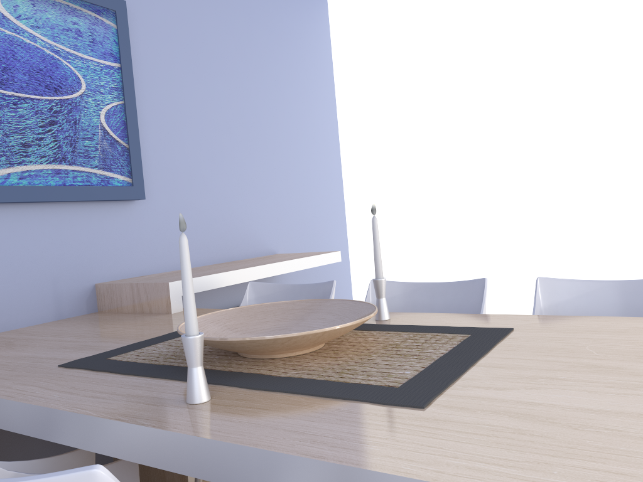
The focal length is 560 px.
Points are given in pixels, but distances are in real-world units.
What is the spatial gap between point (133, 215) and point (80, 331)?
2.57ft

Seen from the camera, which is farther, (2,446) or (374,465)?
(2,446)

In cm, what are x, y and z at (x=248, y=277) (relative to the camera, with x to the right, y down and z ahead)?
(-33, 17, 254)

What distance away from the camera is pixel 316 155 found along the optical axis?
3921 millimetres

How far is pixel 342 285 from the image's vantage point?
13.5 ft

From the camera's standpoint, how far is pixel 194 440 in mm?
853

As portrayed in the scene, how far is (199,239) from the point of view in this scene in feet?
9.60

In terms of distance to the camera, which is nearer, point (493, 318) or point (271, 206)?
point (493, 318)

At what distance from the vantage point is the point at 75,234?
2332 millimetres

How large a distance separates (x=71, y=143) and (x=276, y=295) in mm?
1042

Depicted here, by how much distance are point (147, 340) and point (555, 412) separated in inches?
46.6

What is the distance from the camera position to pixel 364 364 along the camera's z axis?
117 centimetres

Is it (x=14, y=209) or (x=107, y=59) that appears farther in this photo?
(x=107, y=59)

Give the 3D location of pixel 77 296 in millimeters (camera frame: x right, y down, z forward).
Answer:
(-1019, 232, 2325)

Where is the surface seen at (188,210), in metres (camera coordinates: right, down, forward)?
(-0.69, -0.16, 2.87)

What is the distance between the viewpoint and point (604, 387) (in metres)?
0.91

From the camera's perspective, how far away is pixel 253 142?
3.34 metres

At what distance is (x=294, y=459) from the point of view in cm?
75

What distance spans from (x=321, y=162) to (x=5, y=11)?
2.25m

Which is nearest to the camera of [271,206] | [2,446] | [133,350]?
[133,350]

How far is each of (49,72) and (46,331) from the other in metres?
1.02

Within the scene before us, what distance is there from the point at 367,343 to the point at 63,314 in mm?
1478

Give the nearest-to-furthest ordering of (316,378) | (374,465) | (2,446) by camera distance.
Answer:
(374,465) → (316,378) → (2,446)
